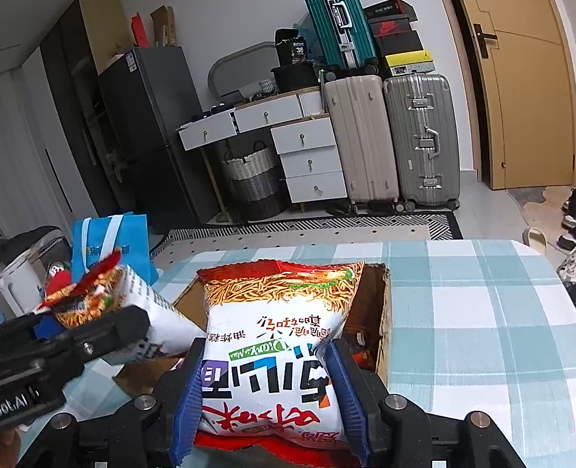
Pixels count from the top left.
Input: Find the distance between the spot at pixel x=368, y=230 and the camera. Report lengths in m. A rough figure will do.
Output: About 1.81 m
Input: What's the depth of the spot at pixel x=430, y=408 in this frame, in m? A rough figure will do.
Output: About 0.22 m
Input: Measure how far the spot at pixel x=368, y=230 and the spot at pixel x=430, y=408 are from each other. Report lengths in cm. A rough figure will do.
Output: About 164 cm
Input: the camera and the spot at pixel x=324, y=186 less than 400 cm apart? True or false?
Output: True
